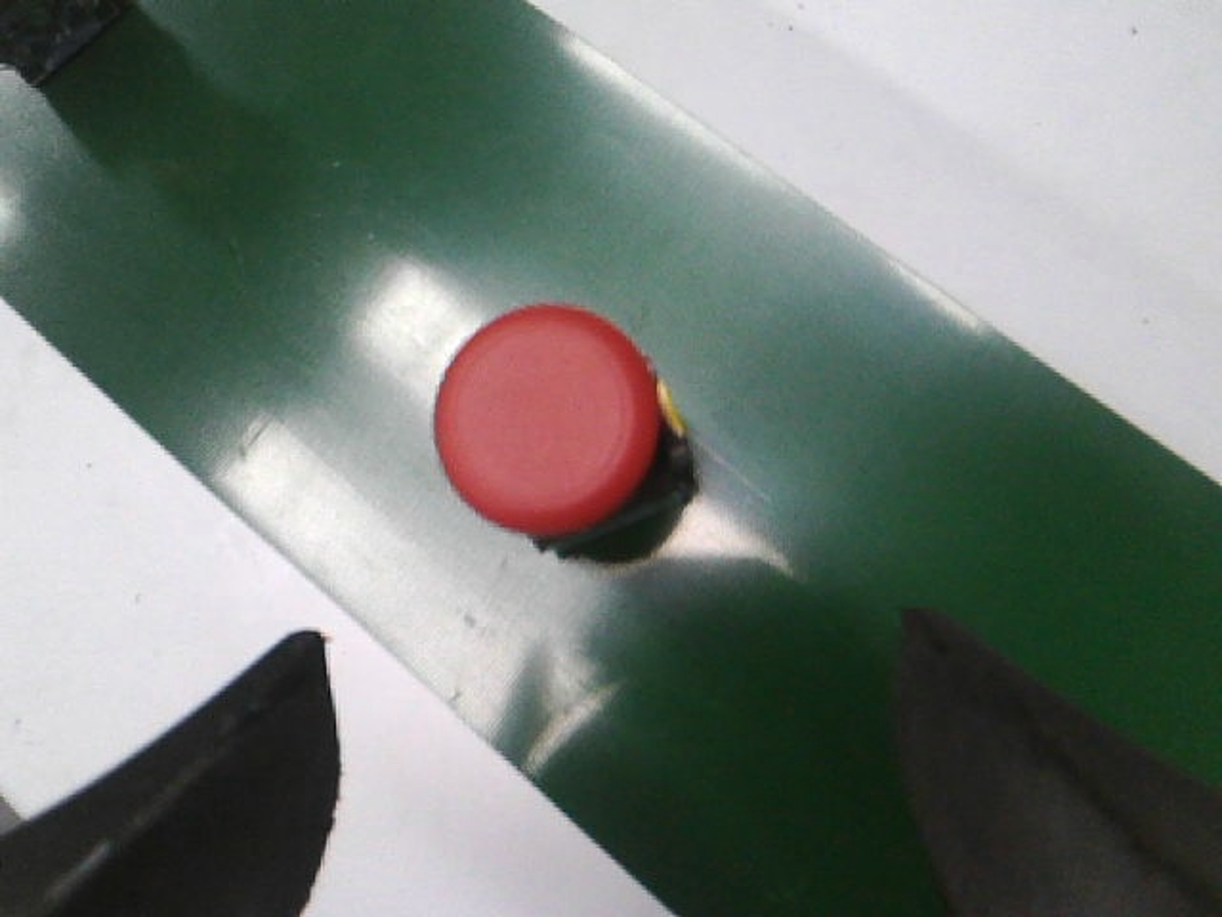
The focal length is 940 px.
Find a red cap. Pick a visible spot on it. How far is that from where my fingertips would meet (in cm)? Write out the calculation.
Where the fingertips would meet: at (628, 694), depth ≈ 11.7 cm
Red cap: at (548, 419), depth ≈ 13.9 cm
Ahead = object depth - fingertip depth = 13.9 - 11.7 = 2.2 cm
Right of the fingertips ≈ -1.1 cm
Down from the fingertips ≈ -3.4 cm
Straight-line distance = √(ahead² + right² + down²) = √(2.2² + (-1.1)² + (-3.4)²) = 4.2 cm
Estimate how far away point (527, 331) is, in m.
0.142
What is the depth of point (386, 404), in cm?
23.3
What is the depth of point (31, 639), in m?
0.305
